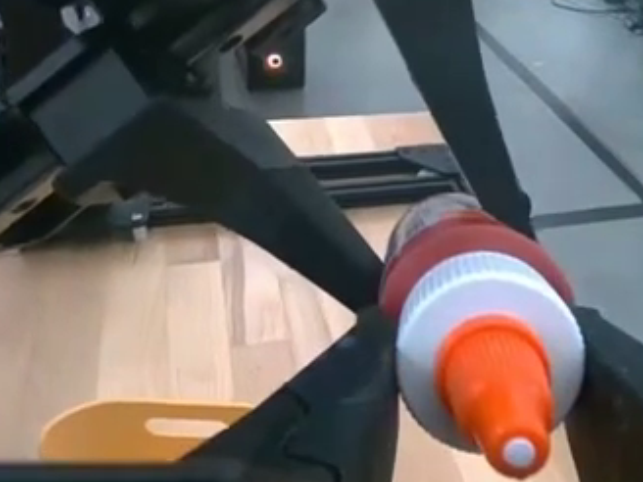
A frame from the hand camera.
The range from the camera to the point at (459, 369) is 8.6cm.
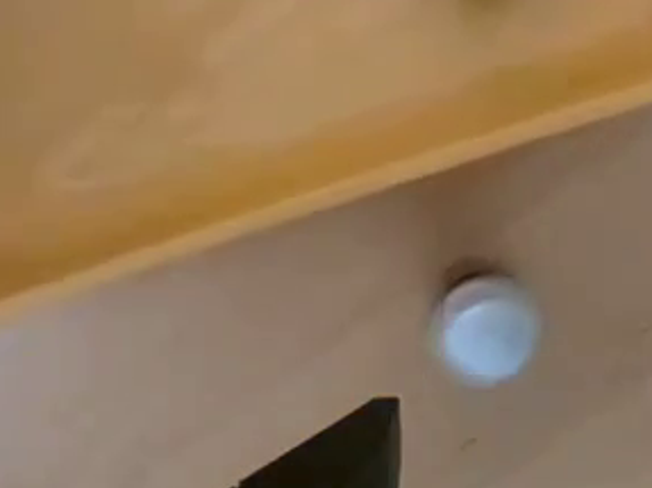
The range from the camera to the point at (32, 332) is 16.8cm.
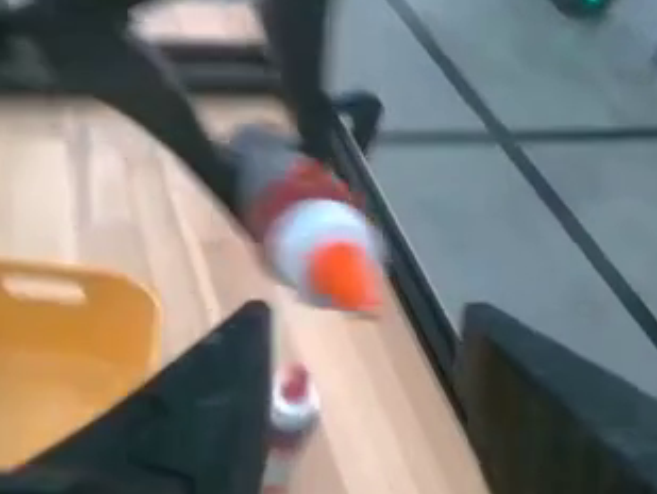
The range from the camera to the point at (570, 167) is 235.3cm.
